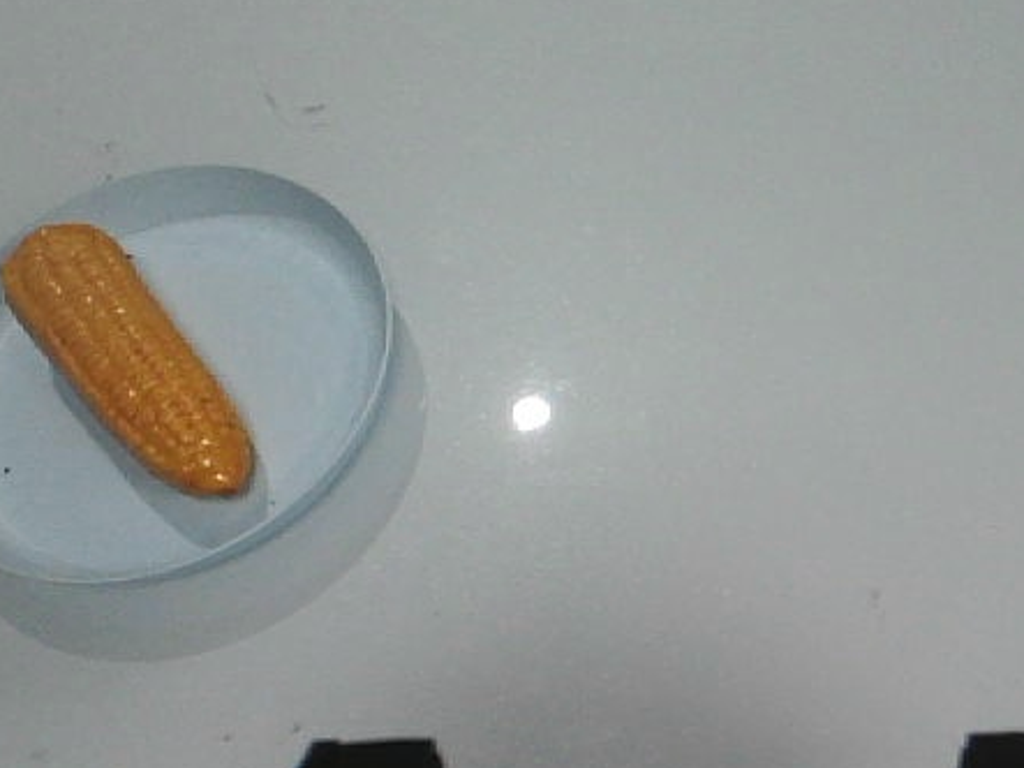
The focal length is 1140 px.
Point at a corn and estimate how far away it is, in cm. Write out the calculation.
Position in the image: (77, 292)
Opposite edges: (85, 399), (178, 331)
Apparent size = sqrt((178 - 85)^2 + (399 - 331)^2) = 115 px
Actual size: about 4.0 cm
Depth = focal length * actual size / apparent size = 1140 * 4.0 / 115 = 39.7 cm
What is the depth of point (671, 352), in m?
0.438
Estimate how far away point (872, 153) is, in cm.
47.3
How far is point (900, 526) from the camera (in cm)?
40.1
